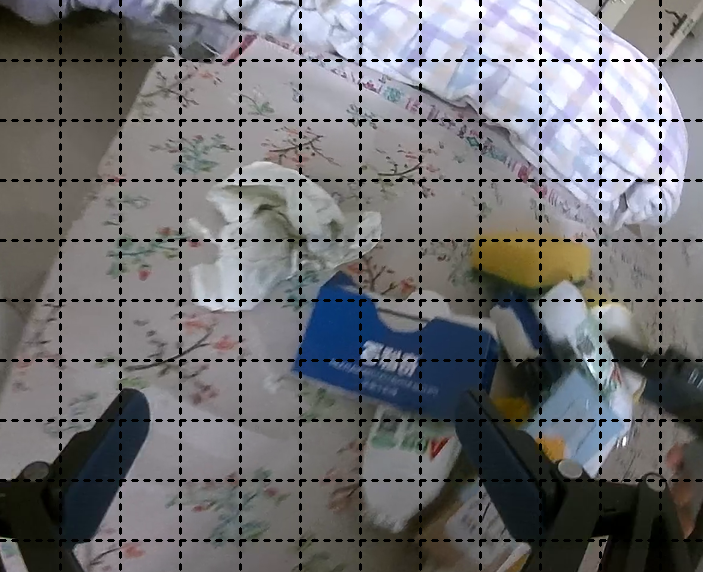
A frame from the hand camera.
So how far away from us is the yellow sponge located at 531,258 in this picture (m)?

0.217 m

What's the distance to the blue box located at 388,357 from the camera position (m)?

0.171 m

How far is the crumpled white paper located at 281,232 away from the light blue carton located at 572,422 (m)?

0.183 m

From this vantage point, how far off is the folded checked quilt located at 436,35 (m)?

0.276 m

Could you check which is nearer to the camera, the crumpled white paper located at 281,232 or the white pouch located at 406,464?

The white pouch

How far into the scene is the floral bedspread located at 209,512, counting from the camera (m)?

0.139 m

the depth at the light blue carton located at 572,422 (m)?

0.154 m

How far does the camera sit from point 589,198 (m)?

0.346 m

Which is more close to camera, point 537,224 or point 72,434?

Point 72,434

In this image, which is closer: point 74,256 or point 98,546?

Point 98,546

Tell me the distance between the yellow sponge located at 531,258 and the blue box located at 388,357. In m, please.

0.121 m

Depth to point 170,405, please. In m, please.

0.153 m

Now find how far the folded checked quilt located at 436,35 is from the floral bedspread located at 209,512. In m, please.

0.392 m

